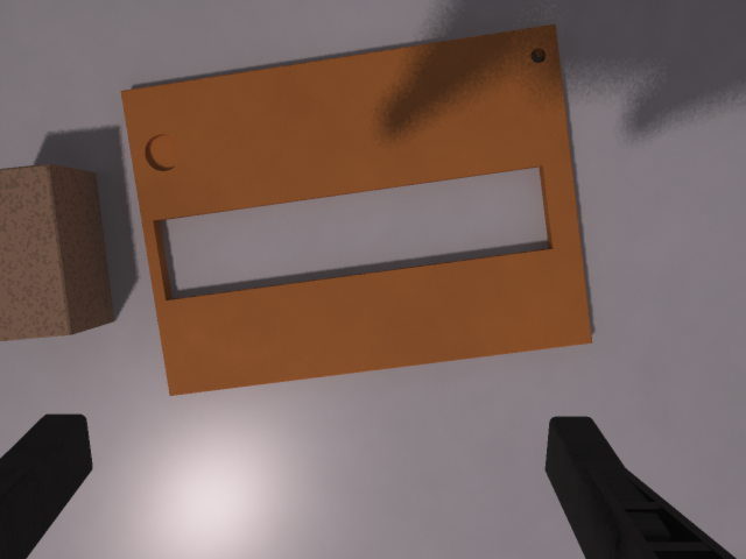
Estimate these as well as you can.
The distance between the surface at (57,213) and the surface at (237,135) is 8.2cm.
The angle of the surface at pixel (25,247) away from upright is 90°.
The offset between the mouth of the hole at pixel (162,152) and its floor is 0.4cm.
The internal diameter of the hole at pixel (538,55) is 0.6cm.
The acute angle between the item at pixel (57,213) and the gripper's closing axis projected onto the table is 84°.
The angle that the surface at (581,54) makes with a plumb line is 90°.
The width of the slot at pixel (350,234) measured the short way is 3.7cm.
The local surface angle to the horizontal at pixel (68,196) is 90°.
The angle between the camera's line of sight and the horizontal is 85°.
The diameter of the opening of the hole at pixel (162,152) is 1.7cm.
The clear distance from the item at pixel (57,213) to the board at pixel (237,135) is 2.1cm.
